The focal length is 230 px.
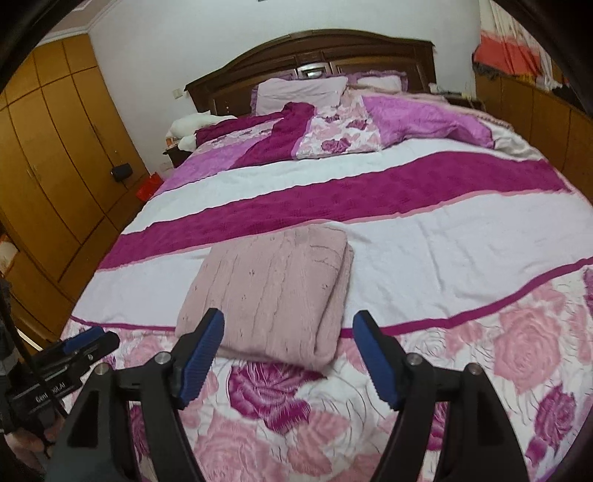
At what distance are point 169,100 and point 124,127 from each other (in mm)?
673

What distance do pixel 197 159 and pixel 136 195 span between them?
54.50 inches

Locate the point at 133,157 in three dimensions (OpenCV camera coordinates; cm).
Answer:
(-164.6, -102.5, 186.8)

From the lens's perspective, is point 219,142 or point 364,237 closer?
point 364,237

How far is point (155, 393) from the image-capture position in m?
0.06

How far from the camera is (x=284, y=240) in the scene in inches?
14.06

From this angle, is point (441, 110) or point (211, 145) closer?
point (441, 110)

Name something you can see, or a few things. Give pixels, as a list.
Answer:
- wooden wardrobe (56, 155)

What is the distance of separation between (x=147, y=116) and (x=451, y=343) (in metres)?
2.60

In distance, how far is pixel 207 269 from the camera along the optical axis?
13.26 inches

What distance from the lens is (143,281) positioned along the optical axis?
18.11 inches

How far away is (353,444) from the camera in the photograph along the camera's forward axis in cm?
16.4

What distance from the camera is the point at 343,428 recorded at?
7.11 inches

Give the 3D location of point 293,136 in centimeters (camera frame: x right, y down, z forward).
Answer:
(2.2, -42.8, 76.1)

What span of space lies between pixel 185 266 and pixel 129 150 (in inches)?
89.76

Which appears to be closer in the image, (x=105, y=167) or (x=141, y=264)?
(x=141, y=264)

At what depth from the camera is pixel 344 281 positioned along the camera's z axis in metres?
0.29

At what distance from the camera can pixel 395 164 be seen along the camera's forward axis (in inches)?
18.89
